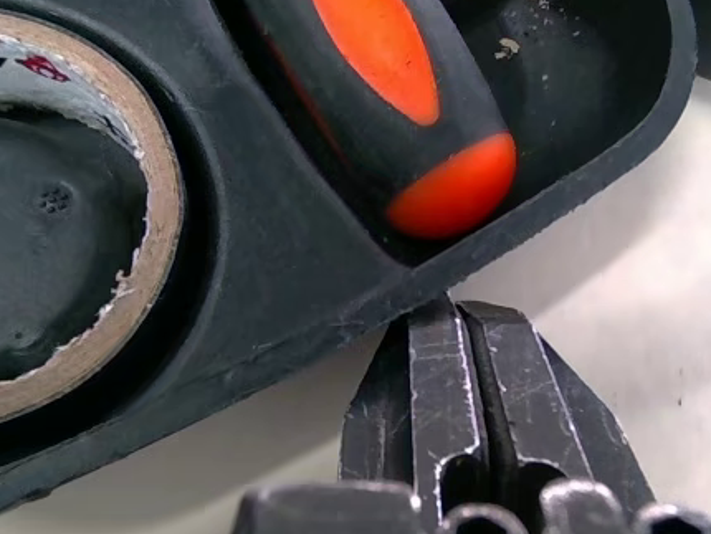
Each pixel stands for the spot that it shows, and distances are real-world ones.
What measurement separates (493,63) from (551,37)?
0.011 meters

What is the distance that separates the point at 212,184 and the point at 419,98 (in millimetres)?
31

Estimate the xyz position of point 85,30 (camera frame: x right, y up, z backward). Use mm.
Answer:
(-37, 32, -93)

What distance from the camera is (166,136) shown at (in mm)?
86

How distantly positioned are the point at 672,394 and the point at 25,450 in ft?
0.309

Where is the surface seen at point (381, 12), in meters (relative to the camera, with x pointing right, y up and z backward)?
(0.004, 0.036, -0.094)

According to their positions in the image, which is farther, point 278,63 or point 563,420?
point 278,63

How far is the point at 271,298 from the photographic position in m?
0.083

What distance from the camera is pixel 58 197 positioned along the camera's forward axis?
0.092 m

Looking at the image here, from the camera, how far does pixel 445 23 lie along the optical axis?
9.6cm

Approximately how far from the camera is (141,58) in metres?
0.092

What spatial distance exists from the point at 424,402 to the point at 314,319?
0.020 meters

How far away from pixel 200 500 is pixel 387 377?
0.122 ft

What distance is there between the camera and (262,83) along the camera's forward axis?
9.4cm

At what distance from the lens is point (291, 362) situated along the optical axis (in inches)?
3.16

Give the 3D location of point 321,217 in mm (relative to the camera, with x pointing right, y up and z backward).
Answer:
(-4, 7, -88)

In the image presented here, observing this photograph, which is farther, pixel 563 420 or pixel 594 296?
pixel 594 296

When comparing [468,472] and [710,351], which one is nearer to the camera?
[468,472]

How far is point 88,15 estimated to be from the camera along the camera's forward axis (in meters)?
0.094

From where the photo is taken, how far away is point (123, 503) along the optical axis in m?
0.093

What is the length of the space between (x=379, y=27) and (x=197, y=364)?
0.173 ft
